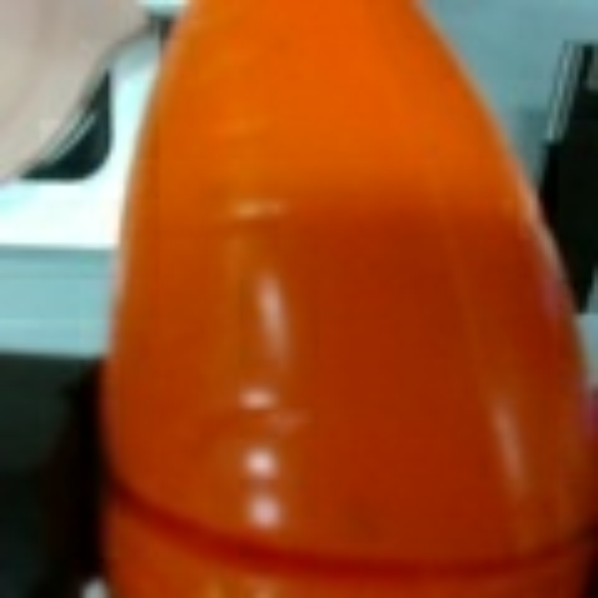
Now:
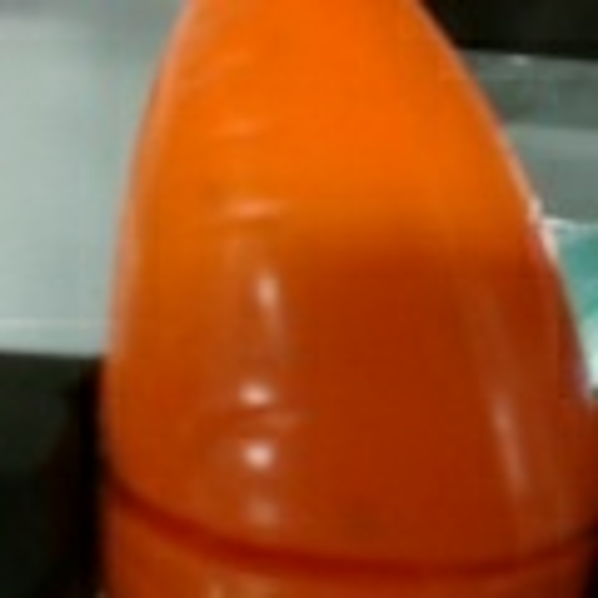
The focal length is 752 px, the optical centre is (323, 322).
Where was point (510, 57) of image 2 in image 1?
out of view
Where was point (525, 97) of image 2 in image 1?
out of view
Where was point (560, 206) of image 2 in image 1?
out of view
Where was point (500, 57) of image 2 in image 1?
out of view
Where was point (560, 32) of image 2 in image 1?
out of view
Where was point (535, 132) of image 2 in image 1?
out of view
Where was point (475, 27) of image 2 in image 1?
out of view
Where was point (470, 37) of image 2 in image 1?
out of view
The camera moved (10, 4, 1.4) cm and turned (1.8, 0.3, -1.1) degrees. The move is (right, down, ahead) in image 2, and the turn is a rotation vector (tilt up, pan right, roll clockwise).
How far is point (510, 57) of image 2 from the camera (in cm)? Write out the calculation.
In image 1: out of view, so can't triangulate
Estimated depth ≈ 21.7 cm
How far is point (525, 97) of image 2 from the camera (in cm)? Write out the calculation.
In image 1: out of view, so can't triangulate
Estimated depth ≈ 22.3 cm
